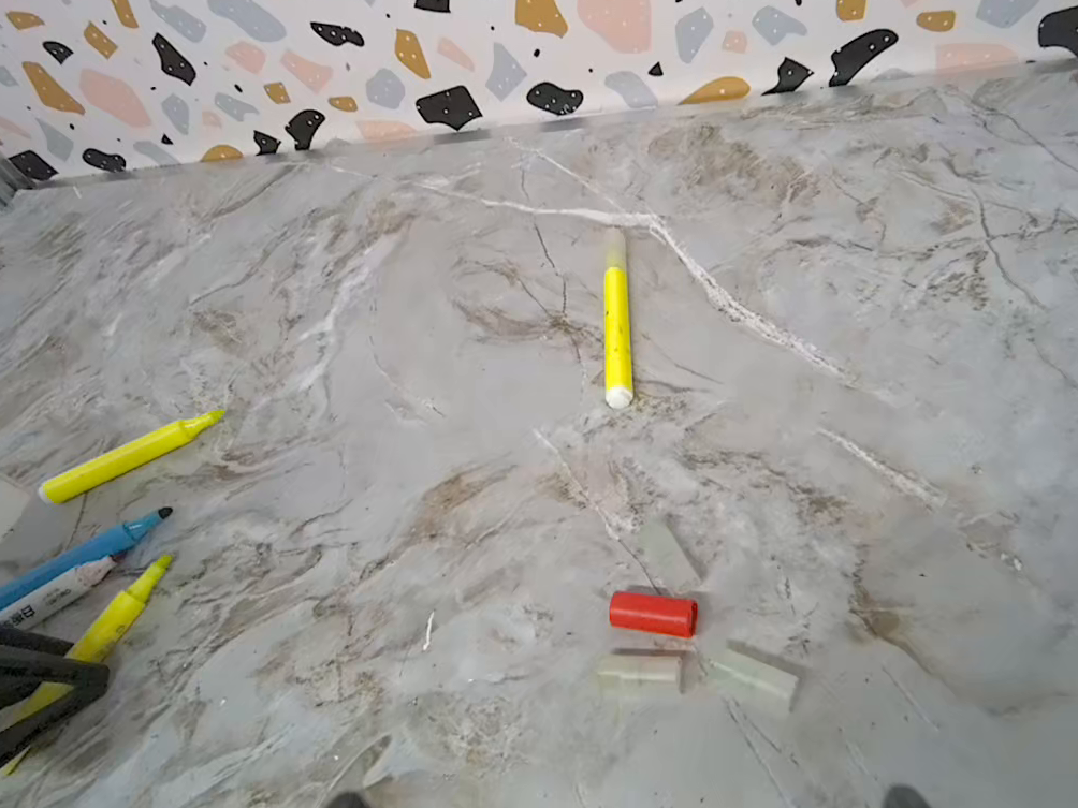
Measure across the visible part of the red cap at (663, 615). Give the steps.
Actual span ≈ 3.9 cm
Opposite edges: (610, 607), (696, 620)
Span in the image = √((696 - 610)² + (620 - 607)²) = 87 px
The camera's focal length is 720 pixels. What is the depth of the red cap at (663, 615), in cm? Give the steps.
Distance from the camera = focal length × actual span / span in the image = 720 × 3.9 / 87 = 32.3 cm
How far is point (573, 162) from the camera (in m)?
0.56
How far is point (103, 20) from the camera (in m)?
0.63
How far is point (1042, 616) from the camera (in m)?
0.30
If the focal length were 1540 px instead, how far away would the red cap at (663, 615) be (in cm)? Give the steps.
Distance from the camera = focal length × actual span / span in the image = 1540 × 3.9 / 87 = 69.0 cm
